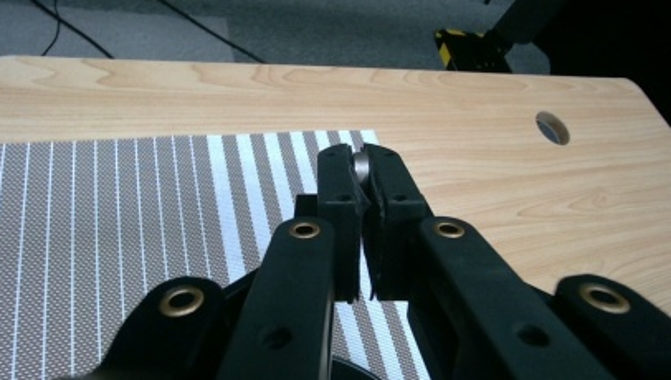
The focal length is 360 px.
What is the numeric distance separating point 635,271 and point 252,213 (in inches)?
15.25

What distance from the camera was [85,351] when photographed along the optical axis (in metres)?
0.197

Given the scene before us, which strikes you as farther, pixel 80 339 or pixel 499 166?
pixel 499 166

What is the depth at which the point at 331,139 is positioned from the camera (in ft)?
1.042

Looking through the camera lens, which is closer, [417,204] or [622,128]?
[417,204]

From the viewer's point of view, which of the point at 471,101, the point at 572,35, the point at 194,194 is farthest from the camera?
the point at 572,35

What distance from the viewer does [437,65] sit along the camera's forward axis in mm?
1504

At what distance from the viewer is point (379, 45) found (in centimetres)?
144.6

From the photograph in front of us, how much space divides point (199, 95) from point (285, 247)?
265mm

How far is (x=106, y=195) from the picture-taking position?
238mm

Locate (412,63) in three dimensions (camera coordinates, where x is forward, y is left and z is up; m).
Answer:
(1.456, -0.313, 0.514)

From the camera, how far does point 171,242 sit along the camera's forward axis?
23.7 cm

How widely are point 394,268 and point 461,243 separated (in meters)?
0.022

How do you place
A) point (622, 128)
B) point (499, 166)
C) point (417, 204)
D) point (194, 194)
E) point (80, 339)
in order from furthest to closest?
point (622, 128), point (499, 166), point (194, 194), point (80, 339), point (417, 204)

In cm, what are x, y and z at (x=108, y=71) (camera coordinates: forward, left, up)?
(28.1, 18.0, 9.3)

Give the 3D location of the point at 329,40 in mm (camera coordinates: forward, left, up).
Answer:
(1368, 22, 572)

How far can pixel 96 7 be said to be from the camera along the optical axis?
1.109 metres

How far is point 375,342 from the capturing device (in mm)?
249

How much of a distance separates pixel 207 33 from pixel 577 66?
133.9 centimetres

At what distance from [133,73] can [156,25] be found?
3.450ft

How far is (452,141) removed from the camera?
36.7 centimetres

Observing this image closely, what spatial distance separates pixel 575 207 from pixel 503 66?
4.515ft

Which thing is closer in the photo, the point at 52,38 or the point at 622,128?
the point at 622,128
